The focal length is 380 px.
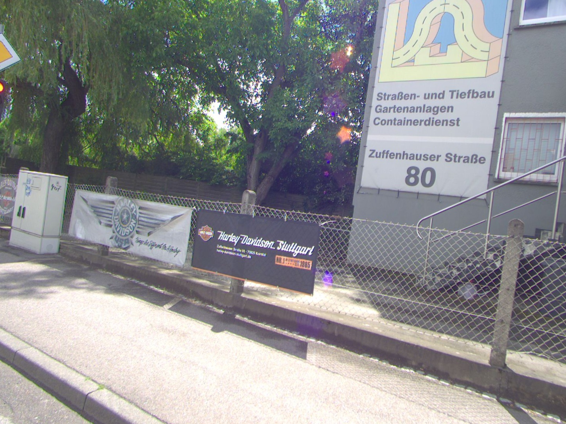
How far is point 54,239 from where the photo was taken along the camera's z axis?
7254 mm

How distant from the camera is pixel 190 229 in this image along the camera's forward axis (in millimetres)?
5541

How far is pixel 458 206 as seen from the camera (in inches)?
267

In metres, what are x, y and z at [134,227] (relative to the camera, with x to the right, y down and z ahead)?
(-2.29, 0.23, 6.24)

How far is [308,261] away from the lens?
4.38 meters

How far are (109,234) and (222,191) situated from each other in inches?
475

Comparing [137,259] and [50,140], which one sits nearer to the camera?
[137,259]

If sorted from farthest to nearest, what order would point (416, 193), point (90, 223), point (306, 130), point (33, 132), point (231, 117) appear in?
1. point (33, 132)
2. point (231, 117)
3. point (306, 130)
4. point (416, 193)
5. point (90, 223)

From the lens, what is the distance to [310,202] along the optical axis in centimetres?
1714

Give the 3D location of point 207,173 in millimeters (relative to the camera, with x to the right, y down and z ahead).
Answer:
(-3492, -1724, 18468)

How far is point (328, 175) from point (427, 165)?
28.8ft

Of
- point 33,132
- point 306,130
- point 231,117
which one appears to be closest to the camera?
point 306,130

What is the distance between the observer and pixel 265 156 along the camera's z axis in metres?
16.0

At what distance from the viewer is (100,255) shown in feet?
22.0

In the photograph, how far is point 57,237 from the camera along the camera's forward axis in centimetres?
728

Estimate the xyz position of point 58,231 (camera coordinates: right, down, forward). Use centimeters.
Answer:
(-396, 33, 728)

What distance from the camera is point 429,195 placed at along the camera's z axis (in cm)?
873

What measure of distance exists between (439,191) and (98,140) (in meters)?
18.6

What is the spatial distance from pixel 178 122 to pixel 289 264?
2089 cm

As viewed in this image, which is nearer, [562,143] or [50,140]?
[562,143]

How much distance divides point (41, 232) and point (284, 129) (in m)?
9.16

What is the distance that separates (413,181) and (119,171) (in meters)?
16.6

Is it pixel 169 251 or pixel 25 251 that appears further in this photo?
pixel 25 251
